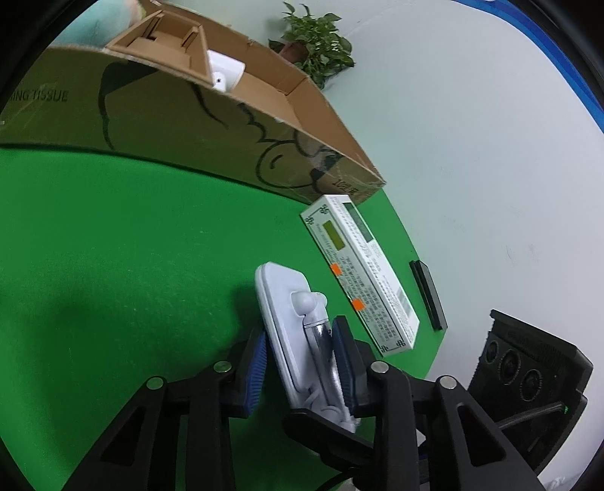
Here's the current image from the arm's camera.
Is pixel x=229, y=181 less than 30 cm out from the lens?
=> yep
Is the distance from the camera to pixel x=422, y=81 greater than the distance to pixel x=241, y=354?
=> yep
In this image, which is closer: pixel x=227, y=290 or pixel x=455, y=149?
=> Pixel x=227, y=290 is nearer.
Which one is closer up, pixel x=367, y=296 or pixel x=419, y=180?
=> Going with pixel x=367, y=296.
